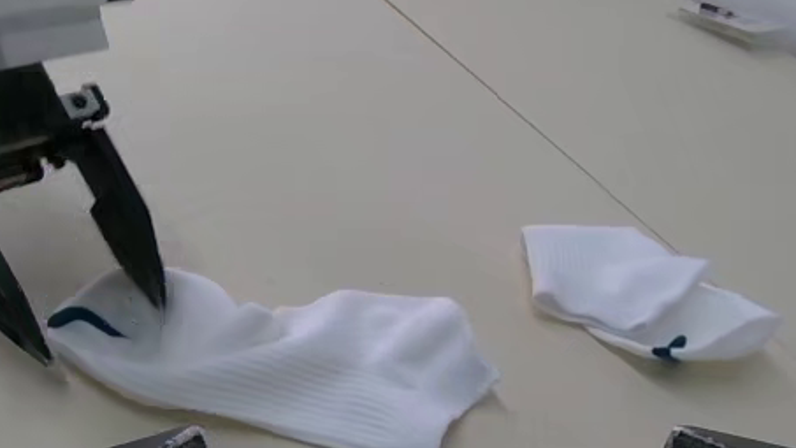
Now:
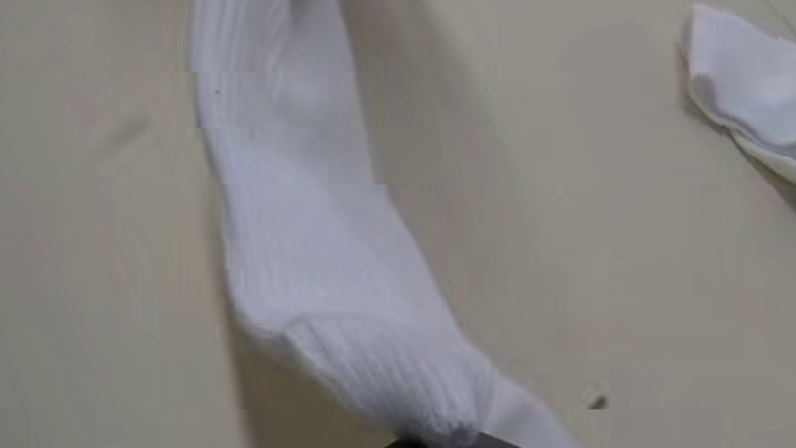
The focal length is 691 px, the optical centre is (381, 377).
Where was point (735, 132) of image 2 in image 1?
[587, 326]
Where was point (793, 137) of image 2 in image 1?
[634, 321]
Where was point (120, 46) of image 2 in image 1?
[49, 440]
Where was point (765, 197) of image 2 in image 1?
[624, 381]
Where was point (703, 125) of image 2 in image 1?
[556, 332]
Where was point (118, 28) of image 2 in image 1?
[45, 425]
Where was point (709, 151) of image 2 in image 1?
[565, 356]
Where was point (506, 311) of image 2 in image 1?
out of view
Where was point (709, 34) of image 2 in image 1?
[544, 247]
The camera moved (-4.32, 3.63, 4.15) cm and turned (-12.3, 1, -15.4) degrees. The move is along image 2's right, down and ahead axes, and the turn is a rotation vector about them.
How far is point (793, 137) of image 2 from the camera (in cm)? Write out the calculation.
In image 1: (634, 321)
Lens distortion: too large to triangulate
Estimated depth ≈ 29.9 cm
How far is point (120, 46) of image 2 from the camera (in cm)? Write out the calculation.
In image 1: (49, 440)
Lens distortion: small
With the camera's turn undone = (49, 440) rotated by (12.3, -1, 15.4) degrees = (43, 198)
Disparity in y = 198 - 46 = 152 px
Pixels from centre = 198 - 377 = -179 px
Depth = (focal length * move down - pixels from centre * move ahead) / disparity = (691 * 3.63 - (-179) * 4.15) / 152 = (2508.33 - (-742.85)) / 152 = 3251.18 / 152 = 21.4 cm
